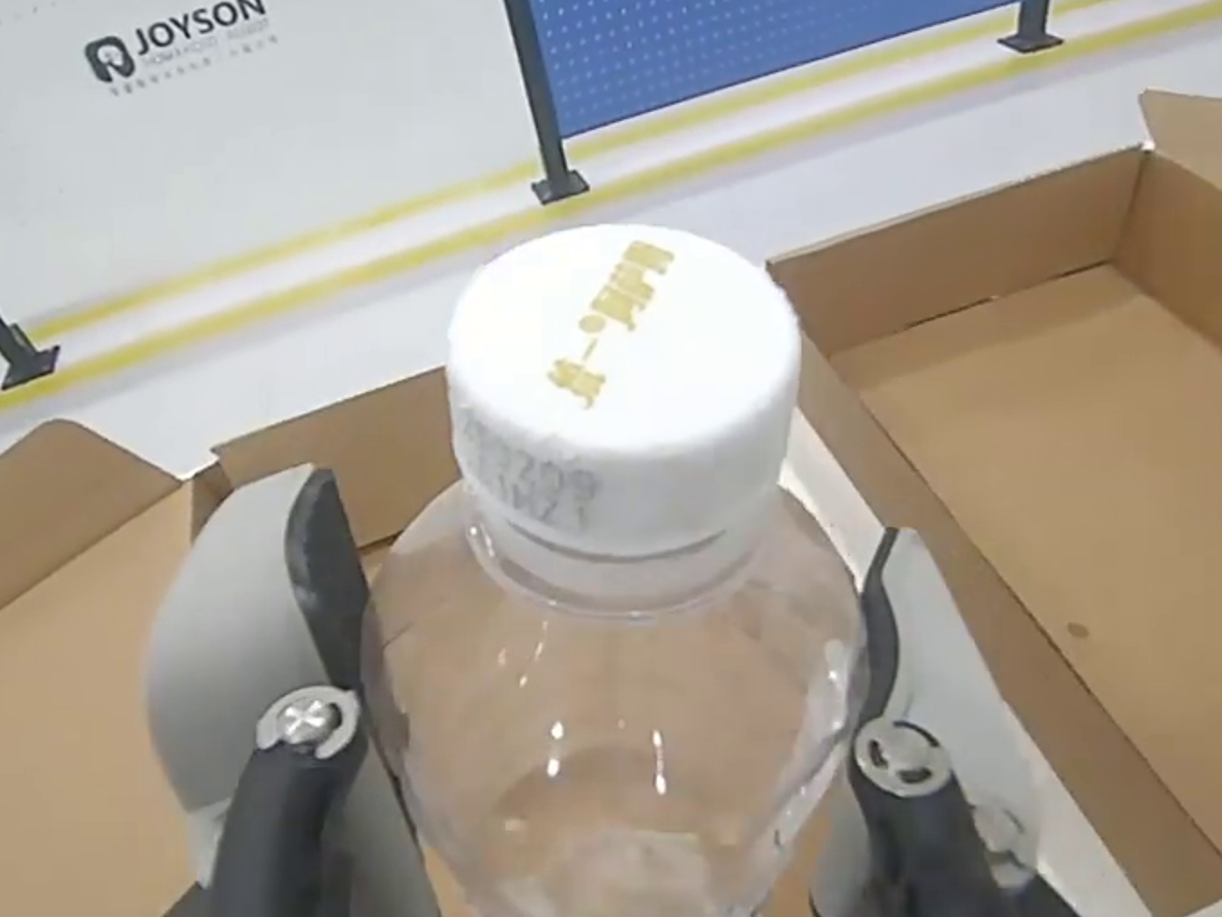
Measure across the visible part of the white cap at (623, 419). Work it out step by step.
Real size ≈ 3.4 cm
Edges: (623, 226), (623, 556)
Size in pixels = 556 − 226 = 330 px
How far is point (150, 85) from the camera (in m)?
1.942
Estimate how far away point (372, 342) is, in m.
1.996
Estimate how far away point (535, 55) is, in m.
2.154
